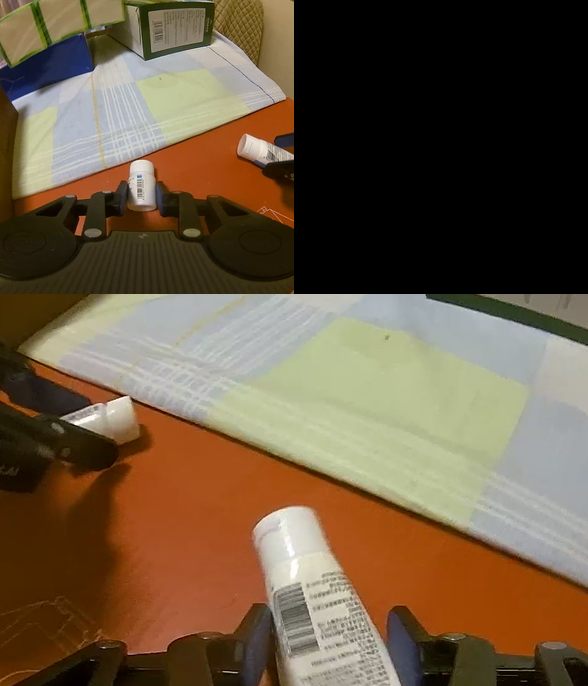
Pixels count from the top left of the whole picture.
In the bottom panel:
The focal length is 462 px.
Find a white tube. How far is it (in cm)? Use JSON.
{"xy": [313, 592], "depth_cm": 13.9}
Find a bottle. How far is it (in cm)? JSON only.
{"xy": [113, 418], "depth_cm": 22.1}
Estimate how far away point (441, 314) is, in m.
0.33
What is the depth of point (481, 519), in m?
0.21
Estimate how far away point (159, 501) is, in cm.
21.5
